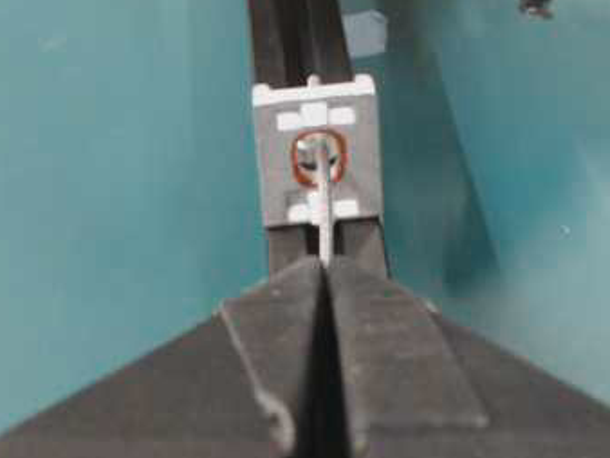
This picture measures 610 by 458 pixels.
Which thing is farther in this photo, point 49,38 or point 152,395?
point 49,38

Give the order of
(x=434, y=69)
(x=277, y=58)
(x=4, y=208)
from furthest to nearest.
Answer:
(x=434, y=69)
(x=4, y=208)
(x=277, y=58)

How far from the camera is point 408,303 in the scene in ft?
0.444

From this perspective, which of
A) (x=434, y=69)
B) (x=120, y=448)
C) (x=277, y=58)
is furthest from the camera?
(x=434, y=69)

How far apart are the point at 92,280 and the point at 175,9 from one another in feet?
0.321

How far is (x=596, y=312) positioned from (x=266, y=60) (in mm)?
83

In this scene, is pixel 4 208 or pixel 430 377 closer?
pixel 430 377

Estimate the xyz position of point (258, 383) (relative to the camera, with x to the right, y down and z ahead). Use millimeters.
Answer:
(-4, 14, 108)

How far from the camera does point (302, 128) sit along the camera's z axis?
0.602ft

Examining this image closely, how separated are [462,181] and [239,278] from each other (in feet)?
0.187

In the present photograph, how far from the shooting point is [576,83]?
0.937 ft

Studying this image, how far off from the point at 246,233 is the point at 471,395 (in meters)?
0.151

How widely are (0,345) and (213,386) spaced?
0.133 meters

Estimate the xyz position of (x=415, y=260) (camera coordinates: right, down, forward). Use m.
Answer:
(0.023, 0.007, 0.245)

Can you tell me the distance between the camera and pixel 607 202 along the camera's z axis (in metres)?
0.256

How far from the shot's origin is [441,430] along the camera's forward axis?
96mm

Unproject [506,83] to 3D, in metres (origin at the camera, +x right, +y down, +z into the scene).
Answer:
(0.049, -0.035, 0.286)

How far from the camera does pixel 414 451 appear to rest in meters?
0.092

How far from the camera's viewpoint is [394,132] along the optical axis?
0.274 metres

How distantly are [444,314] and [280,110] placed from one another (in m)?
0.071

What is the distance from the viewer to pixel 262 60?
232 mm

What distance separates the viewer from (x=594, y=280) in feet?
0.785

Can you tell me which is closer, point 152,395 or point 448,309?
point 152,395
